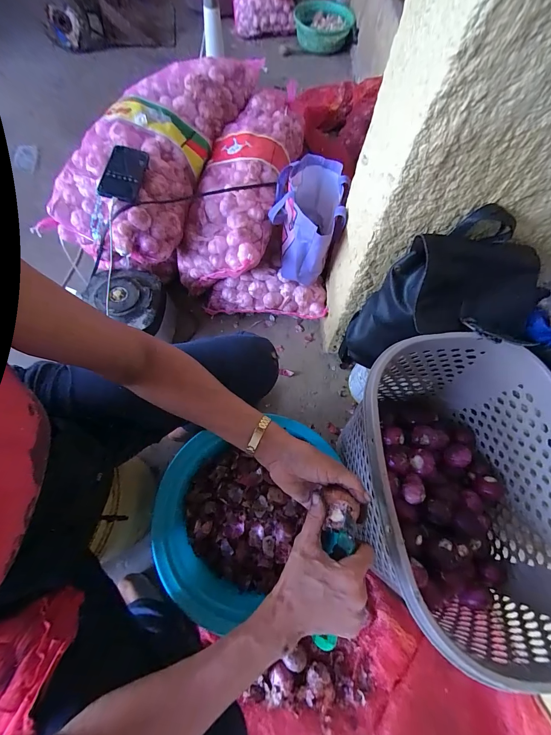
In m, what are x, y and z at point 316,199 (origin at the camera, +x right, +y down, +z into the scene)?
(0.112, -0.460, 0.846)

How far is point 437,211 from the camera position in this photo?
19.43 inches

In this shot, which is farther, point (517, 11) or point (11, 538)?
point (517, 11)

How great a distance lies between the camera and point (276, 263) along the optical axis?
2.975 feet

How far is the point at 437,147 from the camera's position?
40.3 centimetres

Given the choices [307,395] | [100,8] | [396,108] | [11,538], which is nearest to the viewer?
[11,538]

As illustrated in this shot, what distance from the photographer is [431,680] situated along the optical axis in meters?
0.63

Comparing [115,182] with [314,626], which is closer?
[314,626]

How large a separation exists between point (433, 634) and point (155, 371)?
0.45m

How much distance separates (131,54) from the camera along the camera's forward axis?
4.924ft

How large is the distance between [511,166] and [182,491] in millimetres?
795

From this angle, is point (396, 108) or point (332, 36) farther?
point (332, 36)

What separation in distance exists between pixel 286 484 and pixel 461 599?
421 mm

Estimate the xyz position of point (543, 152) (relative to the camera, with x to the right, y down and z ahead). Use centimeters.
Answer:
(35.7, -28.6, 41.0)

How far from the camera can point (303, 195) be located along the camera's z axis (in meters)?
0.84

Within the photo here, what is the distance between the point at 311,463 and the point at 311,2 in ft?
7.87

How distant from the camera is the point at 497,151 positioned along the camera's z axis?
409 millimetres

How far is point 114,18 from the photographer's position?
1.59 m

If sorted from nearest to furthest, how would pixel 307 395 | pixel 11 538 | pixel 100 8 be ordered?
pixel 11 538 < pixel 307 395 < pixel 100 8

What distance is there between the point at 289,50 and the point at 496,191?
79.30 inches

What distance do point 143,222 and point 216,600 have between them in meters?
0.80

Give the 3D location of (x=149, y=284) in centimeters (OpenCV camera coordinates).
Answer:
(-33.8, -22.4, 82.5)

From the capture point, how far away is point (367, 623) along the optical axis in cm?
64.9
